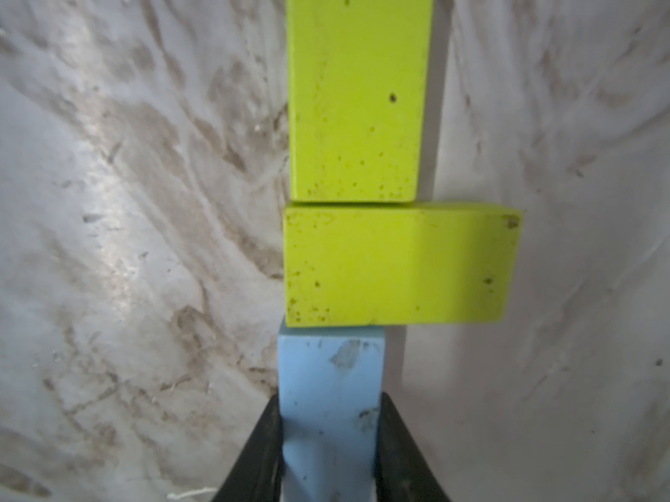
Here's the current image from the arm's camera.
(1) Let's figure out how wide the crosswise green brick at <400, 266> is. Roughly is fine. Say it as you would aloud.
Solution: Three centimetres
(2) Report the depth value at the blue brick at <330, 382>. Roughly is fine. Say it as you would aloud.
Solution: Eight centimetres
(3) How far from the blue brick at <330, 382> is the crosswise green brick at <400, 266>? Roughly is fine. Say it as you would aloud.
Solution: Three centimetres
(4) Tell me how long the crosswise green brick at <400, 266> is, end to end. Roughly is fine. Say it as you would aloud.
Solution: Six centimetres
